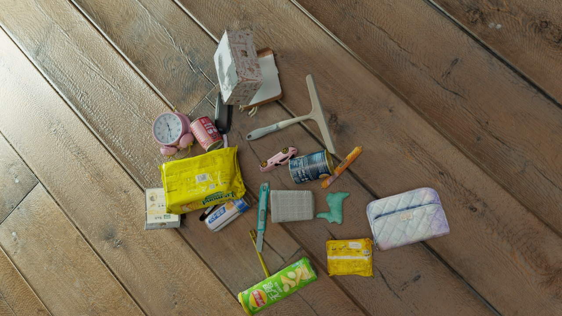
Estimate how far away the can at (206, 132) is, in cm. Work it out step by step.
Edges: (196, 118), (216, 149)
Actual span ≈ 11.0 cm
Span in pixels = √((216 − 196)² + (149 − 118)²) = 37 px
Focal length ≈ 400 px
Depth = focal length × actual span ÷ span in pixels = 400 × 11.0 ÷ 37 = 118.9 cm
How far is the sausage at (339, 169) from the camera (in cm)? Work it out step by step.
Edges: (361, 146), (322, 187)
Actual span ≈ 15.9 cm
Span in pixels = √((361 − 322)² + (187 − 146)²) = 57 px
Depth = focal length × actual span ÷ span in pixels = 400 × 15.9 ÷ 57 = 111.6 cm
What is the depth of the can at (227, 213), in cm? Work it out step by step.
Edges: (208, 227), (247, 198)
Actual span ≈ 14.4 cm
Span in pixels = √((247 − 208)² + (227 − 198)²) = 49 px
Depth = focal length × actual span ÷ span in pixels = 400 × 14.4 ÷ 49 = 117.6 cm
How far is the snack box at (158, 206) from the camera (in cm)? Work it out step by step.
Edges: (161, 187), (161, 229)
Actual span ≈ 12.6 cm
Span in pixels = 229 − 187 = 42 px
Depth = focal length × actual span ÷ span in pixels = 400 × 12.6 ÷ 42 = 120.0 cm
